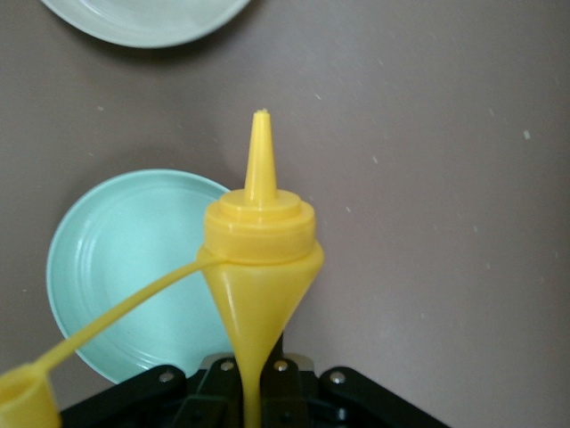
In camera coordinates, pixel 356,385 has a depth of 4.1 inches.
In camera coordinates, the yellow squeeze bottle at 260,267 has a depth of 4.2 inches.
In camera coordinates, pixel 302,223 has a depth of 4.5 inches.
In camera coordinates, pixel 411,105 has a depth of 11.0 inches.
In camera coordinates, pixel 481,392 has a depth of 12.9 inches.
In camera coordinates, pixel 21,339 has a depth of 12.6 inches.
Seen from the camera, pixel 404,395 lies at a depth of 13.0 inches.
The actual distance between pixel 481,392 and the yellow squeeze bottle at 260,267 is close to 13.1 inches.
